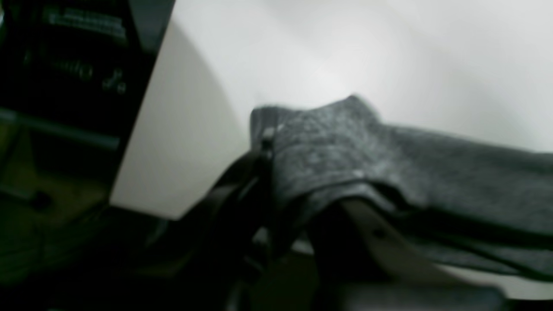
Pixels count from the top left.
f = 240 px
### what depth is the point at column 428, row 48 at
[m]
Approximately 0.242 m.

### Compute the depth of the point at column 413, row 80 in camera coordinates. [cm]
Roughly 23.7 cm.

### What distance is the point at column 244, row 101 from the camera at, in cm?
23.1 cm.

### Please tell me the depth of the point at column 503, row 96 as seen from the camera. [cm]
23.7 cm, roughly.

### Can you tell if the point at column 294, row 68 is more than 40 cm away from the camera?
No

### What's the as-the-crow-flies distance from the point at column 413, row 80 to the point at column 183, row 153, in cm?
Somewhere around 23.9 cm.

